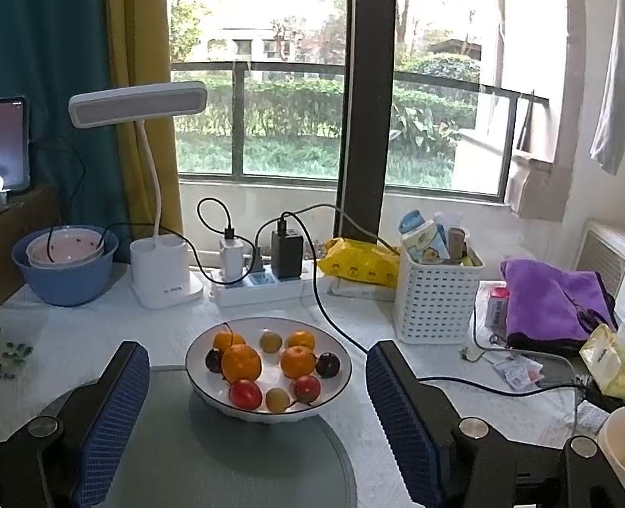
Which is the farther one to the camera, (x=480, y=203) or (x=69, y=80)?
(x=480, y=203)

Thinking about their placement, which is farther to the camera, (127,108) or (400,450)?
(127,108)

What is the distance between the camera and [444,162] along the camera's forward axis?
220.6 centimetres

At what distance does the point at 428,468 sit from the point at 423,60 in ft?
7.37

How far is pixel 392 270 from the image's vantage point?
61.0 centimetres

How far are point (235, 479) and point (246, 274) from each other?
333 millimetres

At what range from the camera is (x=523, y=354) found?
473 mm

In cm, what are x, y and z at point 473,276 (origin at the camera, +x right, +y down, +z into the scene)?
(20.2, 2.9, 48.1)

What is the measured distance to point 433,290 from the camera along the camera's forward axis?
0.49 m

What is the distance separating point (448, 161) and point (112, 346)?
2129mm

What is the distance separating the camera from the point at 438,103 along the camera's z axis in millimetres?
2075

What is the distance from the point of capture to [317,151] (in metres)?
2.07

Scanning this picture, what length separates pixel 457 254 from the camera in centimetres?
50.6

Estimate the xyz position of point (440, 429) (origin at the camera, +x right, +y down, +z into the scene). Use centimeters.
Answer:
(3.0, 3.9, 8.2)

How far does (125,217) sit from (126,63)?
0.26 metres

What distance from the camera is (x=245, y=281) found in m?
0.60

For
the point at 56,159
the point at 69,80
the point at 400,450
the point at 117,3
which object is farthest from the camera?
the point at 56,159

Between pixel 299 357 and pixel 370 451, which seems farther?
pixel 299 357

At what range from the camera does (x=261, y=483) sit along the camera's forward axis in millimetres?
310

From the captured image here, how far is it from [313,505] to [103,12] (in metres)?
0.63

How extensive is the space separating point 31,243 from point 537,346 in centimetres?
73.4

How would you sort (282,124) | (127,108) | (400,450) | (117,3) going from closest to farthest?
(400,450) → (127,108) → (117,3) → (282,124)

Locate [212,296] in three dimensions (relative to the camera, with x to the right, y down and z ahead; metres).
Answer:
(-0.149, 0.065, 0.594)
